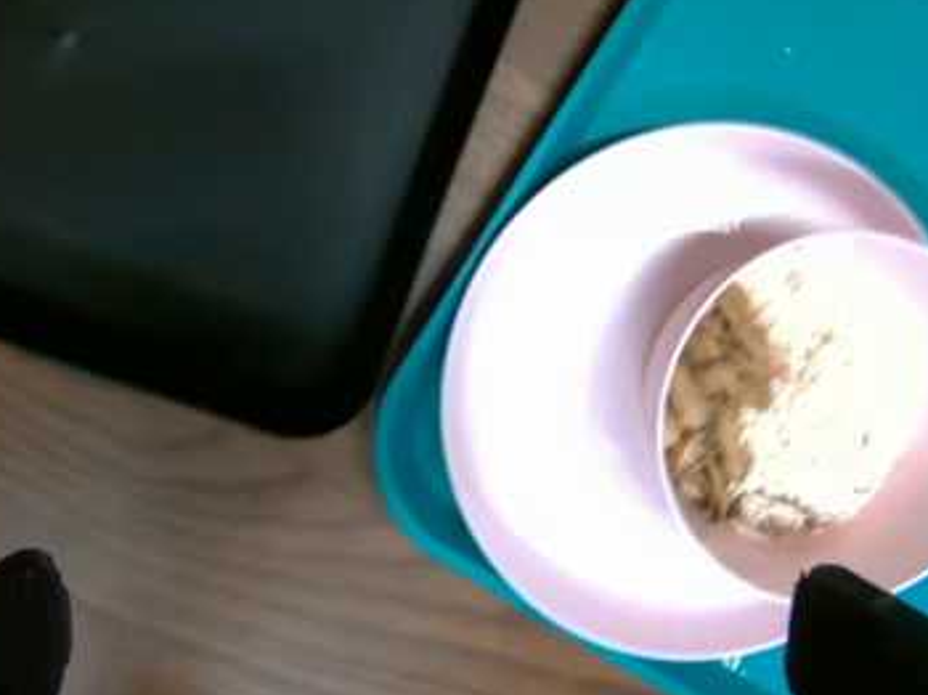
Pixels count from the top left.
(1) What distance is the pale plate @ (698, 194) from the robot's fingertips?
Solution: 23.2 cm
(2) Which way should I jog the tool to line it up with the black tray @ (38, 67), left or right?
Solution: Left
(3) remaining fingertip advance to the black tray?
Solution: 21.3 cm
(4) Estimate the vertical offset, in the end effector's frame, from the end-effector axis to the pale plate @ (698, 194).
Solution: 2.8 cm down
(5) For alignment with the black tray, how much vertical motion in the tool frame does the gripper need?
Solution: 1.6 cm up
